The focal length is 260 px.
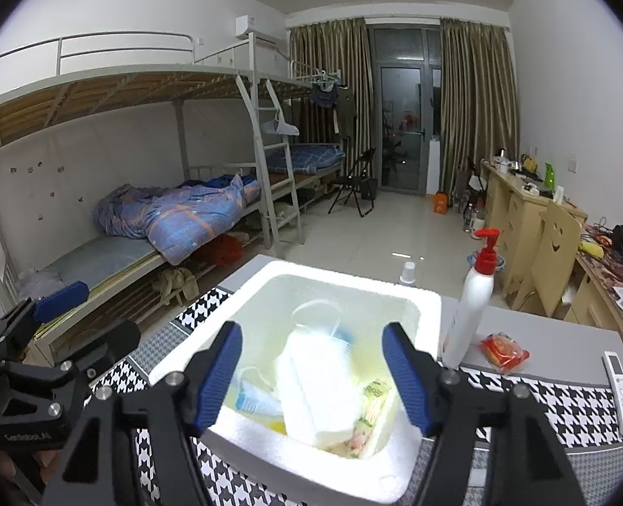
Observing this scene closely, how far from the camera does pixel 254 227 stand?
8.145 ft

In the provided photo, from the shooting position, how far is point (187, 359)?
16.1cm

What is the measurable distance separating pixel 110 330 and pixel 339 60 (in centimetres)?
410.6

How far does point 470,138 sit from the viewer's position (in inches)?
110.43

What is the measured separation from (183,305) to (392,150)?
3397mm

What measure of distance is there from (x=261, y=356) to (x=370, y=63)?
3955 mm

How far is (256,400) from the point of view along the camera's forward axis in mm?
200

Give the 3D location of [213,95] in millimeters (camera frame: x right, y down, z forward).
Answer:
(-1007, -1631, 2239)

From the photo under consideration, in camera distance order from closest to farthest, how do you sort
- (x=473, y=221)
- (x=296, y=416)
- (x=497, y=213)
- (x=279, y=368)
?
1. (x=296, y=416)
2. (x=279, y=368)
3. (x=497, y=213)
4. (x=473, y=221)

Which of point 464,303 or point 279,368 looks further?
point 464,303

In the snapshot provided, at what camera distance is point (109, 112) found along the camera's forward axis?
1460 mm

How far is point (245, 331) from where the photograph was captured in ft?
0.718

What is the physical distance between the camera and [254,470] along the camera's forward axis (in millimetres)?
140

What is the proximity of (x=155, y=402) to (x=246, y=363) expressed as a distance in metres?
0.170

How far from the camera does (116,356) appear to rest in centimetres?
9.9

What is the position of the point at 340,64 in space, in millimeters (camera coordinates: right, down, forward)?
(421, -2709, 3068)

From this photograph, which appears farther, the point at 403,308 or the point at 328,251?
the point at 328,251
